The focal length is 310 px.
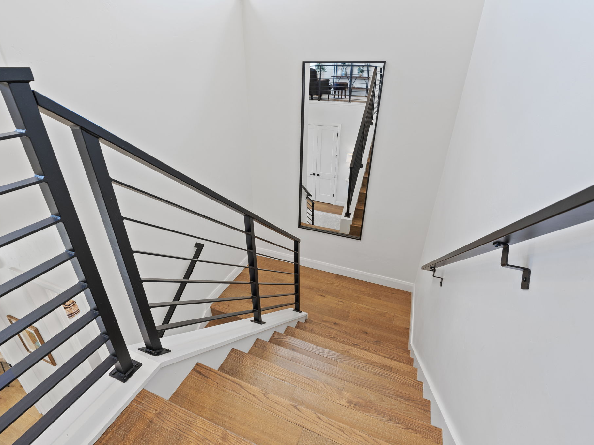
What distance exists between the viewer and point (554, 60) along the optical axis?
989mm

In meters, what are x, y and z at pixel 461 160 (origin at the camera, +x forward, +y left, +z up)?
(2.08, -1.10, 0.42)

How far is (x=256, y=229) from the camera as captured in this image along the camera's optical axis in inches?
153

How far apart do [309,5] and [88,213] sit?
2375mm

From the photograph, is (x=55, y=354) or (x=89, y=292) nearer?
(x=89, y=292)

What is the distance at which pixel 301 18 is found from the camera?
8.67 feet

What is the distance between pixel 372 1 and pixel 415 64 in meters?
0.60

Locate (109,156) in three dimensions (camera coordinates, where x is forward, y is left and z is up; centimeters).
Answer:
(166, 104, 37)

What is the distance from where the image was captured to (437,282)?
215cm

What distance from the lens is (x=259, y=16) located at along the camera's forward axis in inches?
109

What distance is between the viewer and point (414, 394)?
1.83 metres

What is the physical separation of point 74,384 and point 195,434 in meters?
1.55

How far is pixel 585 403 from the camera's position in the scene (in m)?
0.64

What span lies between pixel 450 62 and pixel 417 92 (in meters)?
0.30

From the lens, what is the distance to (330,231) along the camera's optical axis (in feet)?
11.6

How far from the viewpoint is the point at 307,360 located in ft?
6.51

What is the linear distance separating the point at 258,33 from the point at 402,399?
310cm

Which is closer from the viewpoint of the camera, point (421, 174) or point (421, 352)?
point (421, 352)

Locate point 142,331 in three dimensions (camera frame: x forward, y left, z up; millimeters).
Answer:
(1074, 551, -388)

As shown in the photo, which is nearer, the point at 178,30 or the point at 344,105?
the point at 178,30

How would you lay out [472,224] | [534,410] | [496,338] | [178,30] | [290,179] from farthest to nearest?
[290,179] → [178,30] → [472,224] → [496,338] → [534,410]

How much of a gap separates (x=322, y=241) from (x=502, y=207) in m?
2.49

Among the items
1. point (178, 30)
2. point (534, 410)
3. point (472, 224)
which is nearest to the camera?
point (534, 410)
